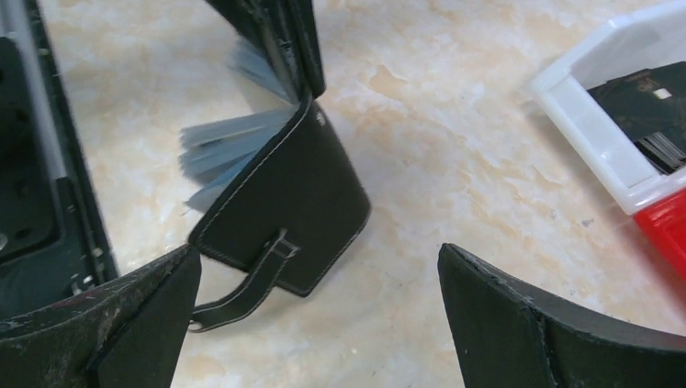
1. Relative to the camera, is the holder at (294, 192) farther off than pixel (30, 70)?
no
